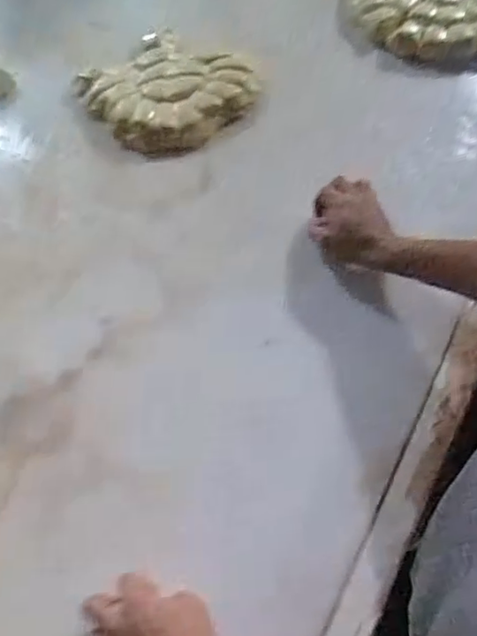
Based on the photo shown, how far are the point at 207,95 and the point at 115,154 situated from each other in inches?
5.77

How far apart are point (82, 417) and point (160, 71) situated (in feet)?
1.650

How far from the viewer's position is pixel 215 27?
3.669 feet

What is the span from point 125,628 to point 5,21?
1028 millimetres

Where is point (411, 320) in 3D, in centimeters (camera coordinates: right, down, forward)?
(18.1, 0.3, 65.5)

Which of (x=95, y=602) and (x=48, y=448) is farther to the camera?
(x=48, y=448)

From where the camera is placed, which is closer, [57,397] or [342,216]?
[57,397]

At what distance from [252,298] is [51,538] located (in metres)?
0.328

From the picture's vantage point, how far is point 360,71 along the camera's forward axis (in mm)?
870

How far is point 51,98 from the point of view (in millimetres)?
849

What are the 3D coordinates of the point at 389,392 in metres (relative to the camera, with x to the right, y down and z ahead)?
(0.157, 0.078, 0.642)

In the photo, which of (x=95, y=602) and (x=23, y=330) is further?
(x=23, y=330)

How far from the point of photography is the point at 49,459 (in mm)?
586

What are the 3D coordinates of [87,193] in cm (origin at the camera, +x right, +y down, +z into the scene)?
(-19.4, -15.9, 77.9)

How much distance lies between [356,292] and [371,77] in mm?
376

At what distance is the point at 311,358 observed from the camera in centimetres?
65.2

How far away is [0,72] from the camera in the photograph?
0.875 m

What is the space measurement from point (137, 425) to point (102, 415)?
0.037 meters

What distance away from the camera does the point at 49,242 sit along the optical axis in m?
0.755

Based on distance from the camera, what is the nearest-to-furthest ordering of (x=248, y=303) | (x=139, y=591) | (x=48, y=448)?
(x=139, y=591)
(x=48, y=448)
(x=248, y=303)

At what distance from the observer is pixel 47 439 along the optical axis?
1.956ft

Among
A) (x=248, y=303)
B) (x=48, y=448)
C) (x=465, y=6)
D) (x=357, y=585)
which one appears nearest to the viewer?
(x=357, y=585)

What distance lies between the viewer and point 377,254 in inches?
26.42
